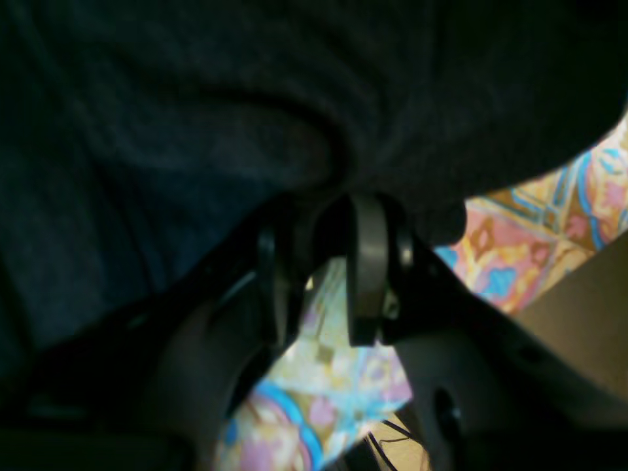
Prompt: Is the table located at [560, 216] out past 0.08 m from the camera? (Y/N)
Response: Y

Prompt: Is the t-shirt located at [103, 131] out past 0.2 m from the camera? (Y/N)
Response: N

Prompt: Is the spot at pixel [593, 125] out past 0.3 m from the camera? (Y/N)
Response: N

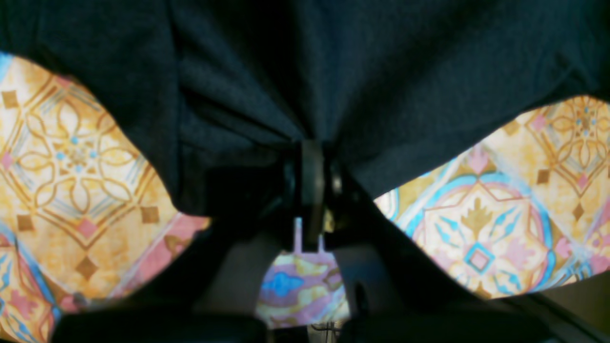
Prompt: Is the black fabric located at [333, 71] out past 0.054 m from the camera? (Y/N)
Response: Y

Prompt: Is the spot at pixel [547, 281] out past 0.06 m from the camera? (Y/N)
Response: Y

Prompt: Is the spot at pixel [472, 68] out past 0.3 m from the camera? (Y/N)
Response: N

